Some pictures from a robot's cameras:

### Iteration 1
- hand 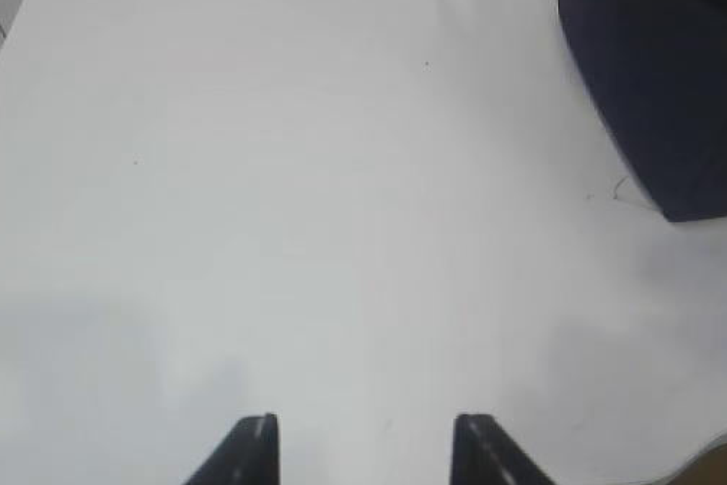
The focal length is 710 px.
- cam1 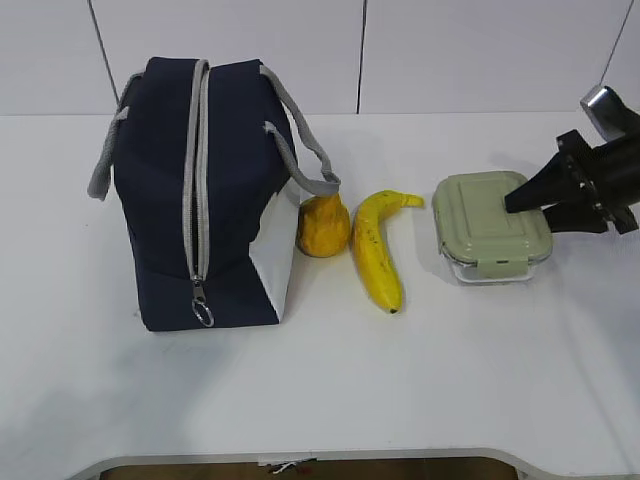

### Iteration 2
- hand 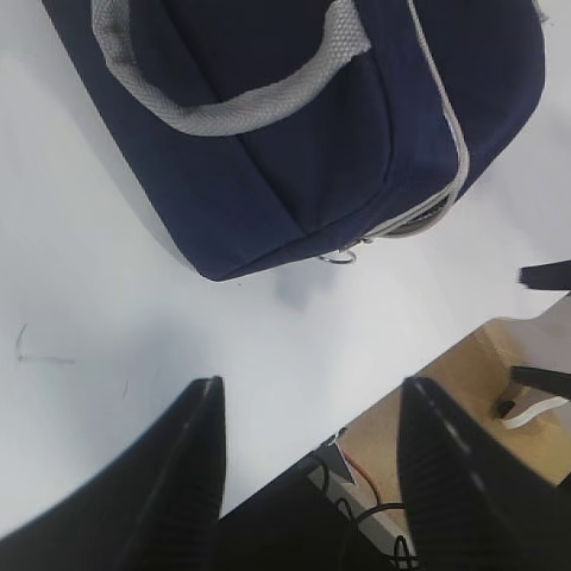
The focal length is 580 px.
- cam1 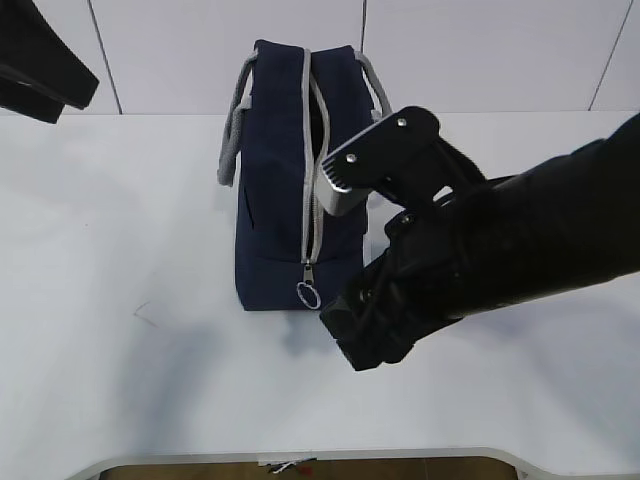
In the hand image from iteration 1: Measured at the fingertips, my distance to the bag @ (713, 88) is 29cm.
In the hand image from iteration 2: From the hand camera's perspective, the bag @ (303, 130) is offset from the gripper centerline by 4cm up.
